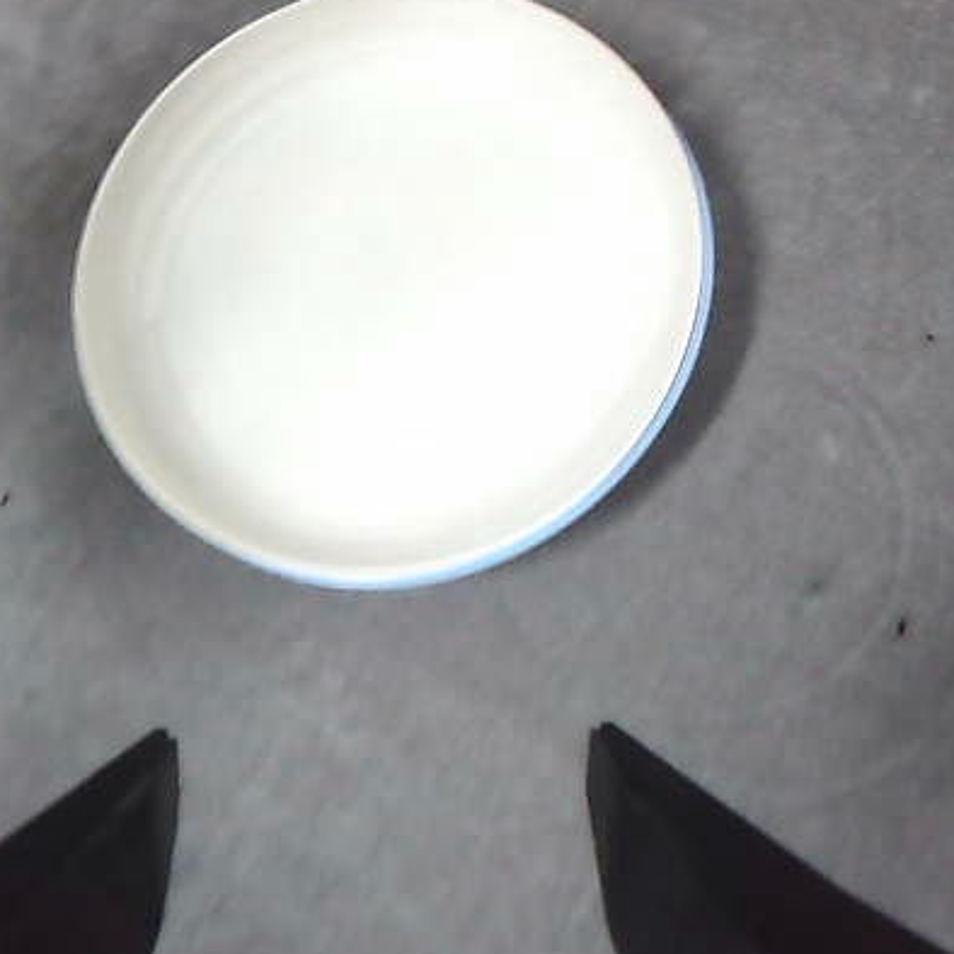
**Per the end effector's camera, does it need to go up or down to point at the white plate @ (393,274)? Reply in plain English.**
Shift up.

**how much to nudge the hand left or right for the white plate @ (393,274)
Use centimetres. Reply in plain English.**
About 0.5 centimetres to the right.

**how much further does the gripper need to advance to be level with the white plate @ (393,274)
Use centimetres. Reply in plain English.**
27.1 centimetres forward.

